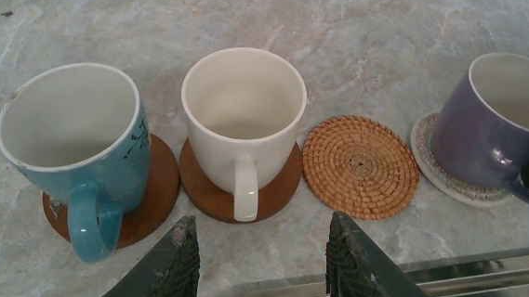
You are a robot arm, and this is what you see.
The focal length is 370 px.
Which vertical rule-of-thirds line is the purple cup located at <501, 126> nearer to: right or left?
right
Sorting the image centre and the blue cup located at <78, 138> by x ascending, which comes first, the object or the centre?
the object
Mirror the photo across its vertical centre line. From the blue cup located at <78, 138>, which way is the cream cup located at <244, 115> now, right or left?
left
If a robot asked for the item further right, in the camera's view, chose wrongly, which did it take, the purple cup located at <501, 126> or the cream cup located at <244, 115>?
the cream cup
